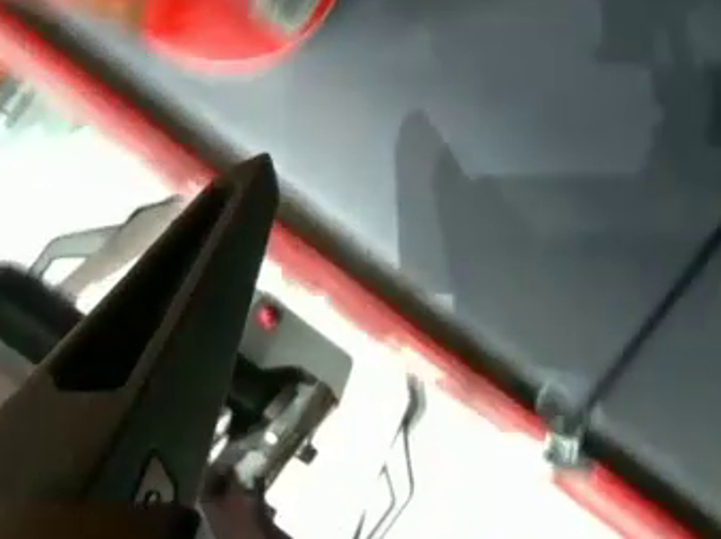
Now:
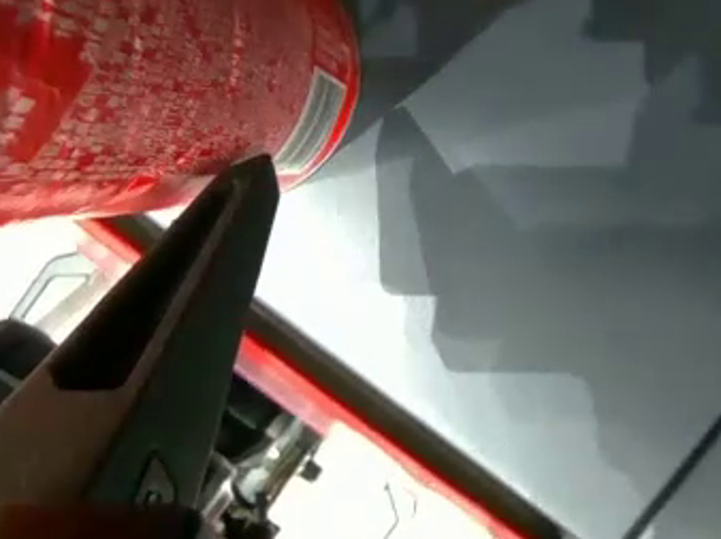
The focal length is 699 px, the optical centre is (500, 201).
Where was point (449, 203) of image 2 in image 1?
[436, 66]
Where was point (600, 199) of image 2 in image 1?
[577, 62]
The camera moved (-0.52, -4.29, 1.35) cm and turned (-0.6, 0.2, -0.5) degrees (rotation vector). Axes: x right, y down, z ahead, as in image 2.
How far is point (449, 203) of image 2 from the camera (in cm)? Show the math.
Same point in image 1: (436, 66)
Lens distortion: small
With the camera's turn undone = (436, 66) rotated by (0.6, -0.2, 0.5) degrees = (435, 58)
Disparity in y = 58 − 203 = -145 px
Pixels from centre = 58 − 201 = -143 px
Depth = (focal length × move down − pixels from centre × move ahead) / disparity = (699 × (-4.29) − (-143) × 1.35) / (-145) = (-2998.71 − (-193.05)) / (-145) = -2805.66 / (-145) = 19.3 cm
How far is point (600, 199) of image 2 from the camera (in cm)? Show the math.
Same point in image 1: (577, 62)
Lens distortion: small
With the camera's turn undone = (577, 62) rotated by (0.6, -0.2, 0.5) degrees = (576, 55)
Disparity in y = 55 − 199 = -144 px
Pixels from centre = 55 − 201 = -146 px
Depth = (focal length × move down − pixels from centre × move ahead) / disparity = (699 × (-4.29) − (-146) × 1.35) / (-144) = (-2998.71 − (-197.1)) / (-144) = -2801.61 / (-144) = 19.5 cm
